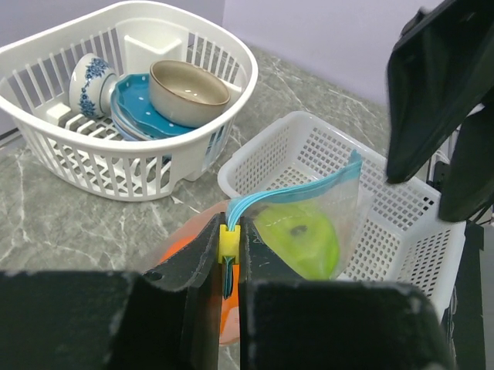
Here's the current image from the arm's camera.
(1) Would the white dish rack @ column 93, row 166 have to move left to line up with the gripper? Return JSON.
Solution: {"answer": false}
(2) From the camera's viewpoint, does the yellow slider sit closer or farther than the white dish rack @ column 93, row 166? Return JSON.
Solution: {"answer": "closer"}
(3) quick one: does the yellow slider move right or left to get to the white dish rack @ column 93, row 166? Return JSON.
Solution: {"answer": "left"}
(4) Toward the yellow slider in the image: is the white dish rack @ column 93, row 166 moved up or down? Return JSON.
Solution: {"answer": "down"}
